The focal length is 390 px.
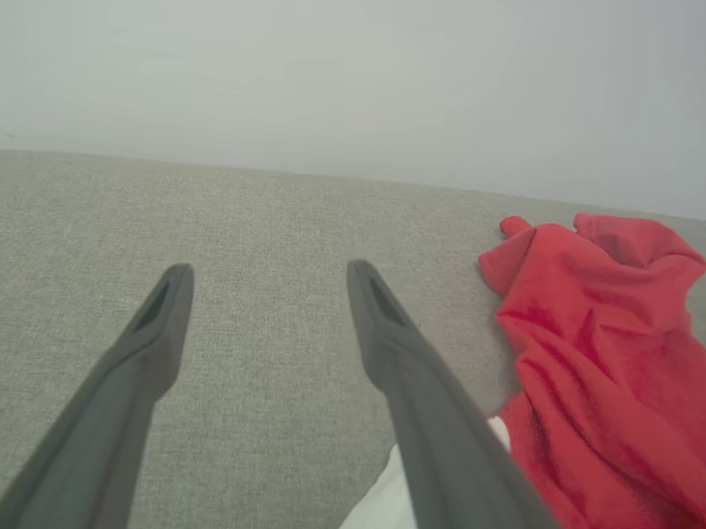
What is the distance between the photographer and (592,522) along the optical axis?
168 mm

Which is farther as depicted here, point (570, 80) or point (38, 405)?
point (570, 80)

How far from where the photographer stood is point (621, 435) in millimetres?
178

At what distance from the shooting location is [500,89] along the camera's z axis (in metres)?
0.54

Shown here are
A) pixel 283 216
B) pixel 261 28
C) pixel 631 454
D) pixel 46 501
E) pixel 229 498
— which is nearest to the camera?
pixel 46 501

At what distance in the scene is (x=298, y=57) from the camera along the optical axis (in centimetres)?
46.3

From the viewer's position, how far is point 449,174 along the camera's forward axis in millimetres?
616

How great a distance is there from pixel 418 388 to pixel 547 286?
19.2 centimetres

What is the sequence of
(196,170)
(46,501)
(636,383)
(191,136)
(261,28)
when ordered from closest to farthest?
(46,501)
(636,383)
(196,170)
(261,28)
(191,136)

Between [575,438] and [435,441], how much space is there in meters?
0.16

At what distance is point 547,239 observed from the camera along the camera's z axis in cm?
24.4

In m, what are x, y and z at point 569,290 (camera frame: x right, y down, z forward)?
(0.121, 0.014, 0.240)

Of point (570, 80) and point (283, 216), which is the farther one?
point (570, 80)

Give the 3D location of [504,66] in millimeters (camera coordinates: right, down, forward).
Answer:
(196, -259, 521)

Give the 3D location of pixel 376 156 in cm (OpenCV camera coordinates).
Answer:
(3.2, -15.9, 57.3)

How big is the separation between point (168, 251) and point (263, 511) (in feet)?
0.55

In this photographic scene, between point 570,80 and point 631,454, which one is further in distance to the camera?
point 570,80

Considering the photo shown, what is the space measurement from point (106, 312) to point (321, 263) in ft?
0.46

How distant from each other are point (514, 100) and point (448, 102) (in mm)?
93

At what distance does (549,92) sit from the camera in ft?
1.82

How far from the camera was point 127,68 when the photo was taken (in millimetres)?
429

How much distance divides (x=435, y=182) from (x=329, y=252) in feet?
1.27

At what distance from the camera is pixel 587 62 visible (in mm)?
538
